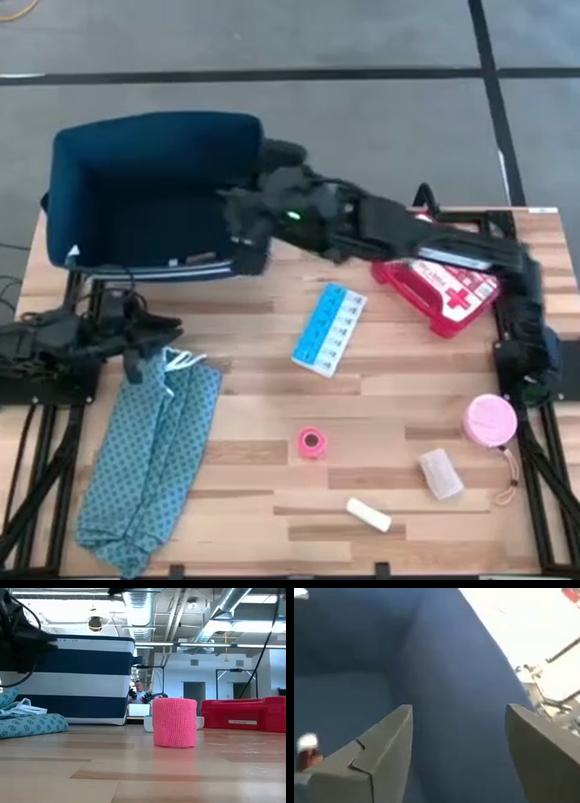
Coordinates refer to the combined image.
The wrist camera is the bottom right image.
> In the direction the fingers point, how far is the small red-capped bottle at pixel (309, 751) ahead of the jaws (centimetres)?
21.9 cm along the approach axis.
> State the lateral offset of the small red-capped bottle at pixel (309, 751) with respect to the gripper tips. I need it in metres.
Maybe 0.182 m to the left.
